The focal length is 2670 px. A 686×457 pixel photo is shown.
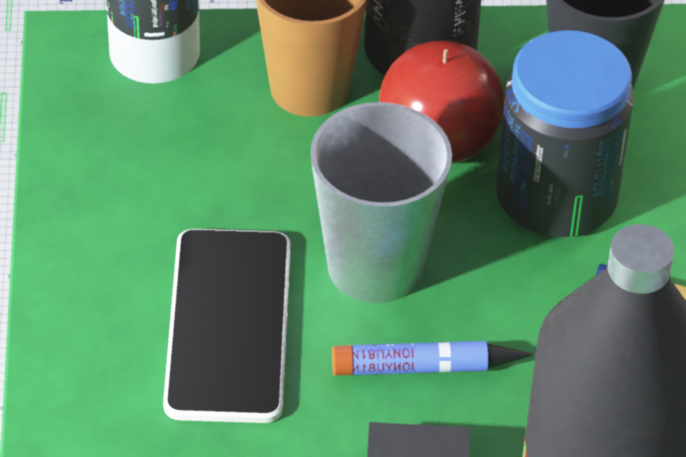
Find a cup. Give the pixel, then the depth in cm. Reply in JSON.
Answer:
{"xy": [381, 171], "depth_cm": 164.5}

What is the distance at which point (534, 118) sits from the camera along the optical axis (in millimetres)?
1613

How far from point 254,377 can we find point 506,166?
0.693 feet

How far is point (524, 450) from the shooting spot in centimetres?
139.2

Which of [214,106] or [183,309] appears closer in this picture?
[183,309]

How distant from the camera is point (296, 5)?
68.64 inches

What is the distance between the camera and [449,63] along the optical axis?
1.679 m

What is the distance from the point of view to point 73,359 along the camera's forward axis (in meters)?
1.610

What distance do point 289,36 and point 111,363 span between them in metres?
0.240

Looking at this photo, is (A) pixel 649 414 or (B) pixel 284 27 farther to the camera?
(B) pixel 284 27

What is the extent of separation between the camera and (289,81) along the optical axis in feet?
5.647

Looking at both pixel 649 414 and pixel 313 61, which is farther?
pixel 313 61

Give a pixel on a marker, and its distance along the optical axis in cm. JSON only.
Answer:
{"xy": [421, 358], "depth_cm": 159.7}

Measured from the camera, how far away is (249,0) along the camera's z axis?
3.017 meters

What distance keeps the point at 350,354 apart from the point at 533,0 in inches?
58.51

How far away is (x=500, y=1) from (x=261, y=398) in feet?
4.932

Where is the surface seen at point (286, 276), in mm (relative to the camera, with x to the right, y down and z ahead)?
(-35, 30, 1646)

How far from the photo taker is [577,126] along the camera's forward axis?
1604 millimetres

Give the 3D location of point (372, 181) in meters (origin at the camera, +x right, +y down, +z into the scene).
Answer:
(0.018, -0.029, 1.651)
